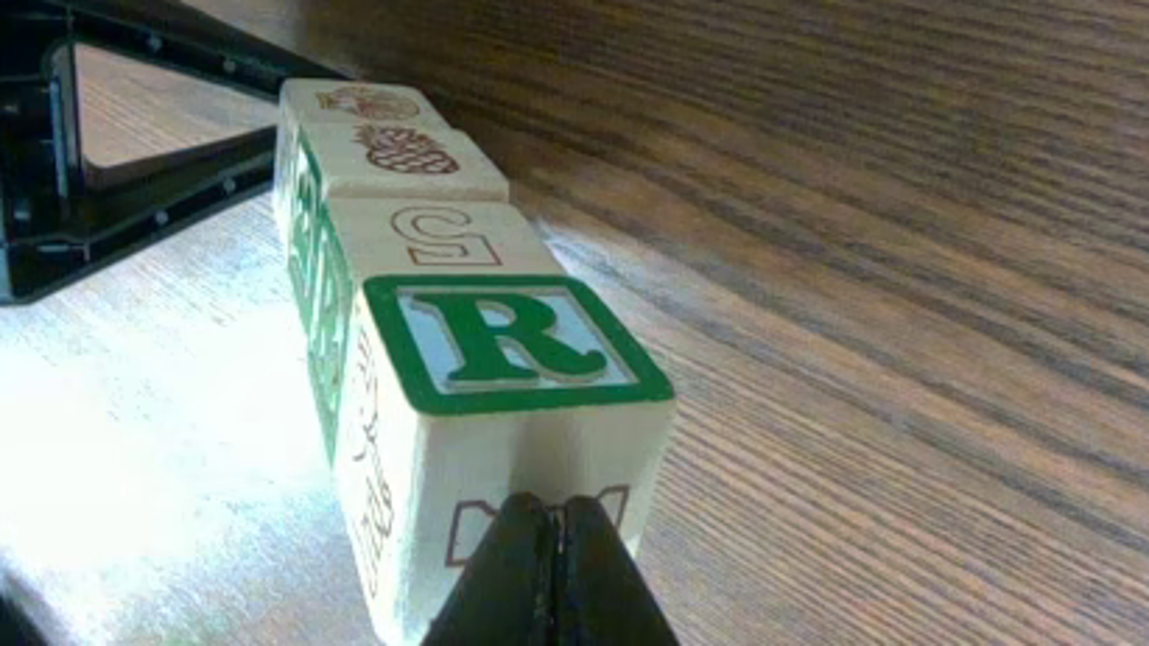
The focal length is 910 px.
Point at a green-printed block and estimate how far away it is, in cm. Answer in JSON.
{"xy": [507, 345], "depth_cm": 10.1}
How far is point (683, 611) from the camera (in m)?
0.175
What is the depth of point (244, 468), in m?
0.277
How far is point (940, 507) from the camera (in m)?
0.139
